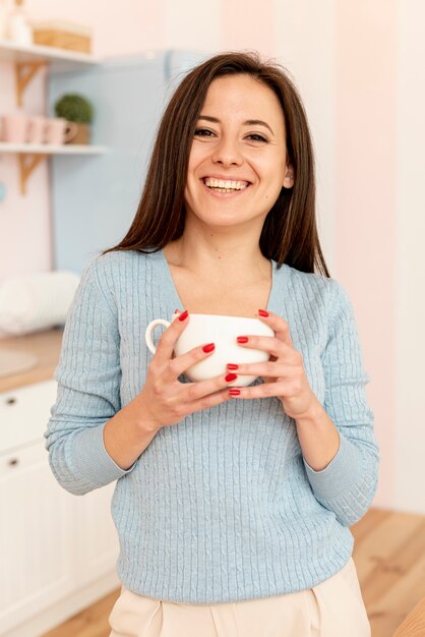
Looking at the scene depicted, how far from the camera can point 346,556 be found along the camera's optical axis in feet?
3.78

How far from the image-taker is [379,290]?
3.57 m

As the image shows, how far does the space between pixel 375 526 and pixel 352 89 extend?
5.48 ft

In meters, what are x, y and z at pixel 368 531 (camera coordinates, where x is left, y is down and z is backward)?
(-0.57, 0.78, -3.39)

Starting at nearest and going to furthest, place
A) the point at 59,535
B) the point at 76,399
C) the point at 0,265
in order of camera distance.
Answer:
1. the point at 76,399
2. the point at 59,535
3. the point at 0,265

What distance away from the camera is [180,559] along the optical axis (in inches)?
42.7

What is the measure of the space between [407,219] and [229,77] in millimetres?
2443

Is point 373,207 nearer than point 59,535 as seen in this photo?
No

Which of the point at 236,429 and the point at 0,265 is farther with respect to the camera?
the point at 0,265

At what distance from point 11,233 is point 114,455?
2.23 meters

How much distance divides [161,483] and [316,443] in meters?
0.19

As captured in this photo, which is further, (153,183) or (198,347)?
(153,183)

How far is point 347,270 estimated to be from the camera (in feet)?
11.9

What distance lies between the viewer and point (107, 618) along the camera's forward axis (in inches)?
104

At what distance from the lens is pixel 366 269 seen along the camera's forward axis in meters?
3.59

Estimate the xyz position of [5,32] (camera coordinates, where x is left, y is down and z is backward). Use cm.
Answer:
(66, -91, -293)

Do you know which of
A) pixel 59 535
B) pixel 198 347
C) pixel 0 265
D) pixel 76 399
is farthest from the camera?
pixel 0 265

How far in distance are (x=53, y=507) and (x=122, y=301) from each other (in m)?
1.54

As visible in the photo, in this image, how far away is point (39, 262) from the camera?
3354 millimetres

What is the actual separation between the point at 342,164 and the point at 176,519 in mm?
2713

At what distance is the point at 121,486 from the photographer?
1135 mm

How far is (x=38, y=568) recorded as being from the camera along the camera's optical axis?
247 centimetres

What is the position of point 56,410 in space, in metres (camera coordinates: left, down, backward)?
(0.19, 0.11, -1.14)
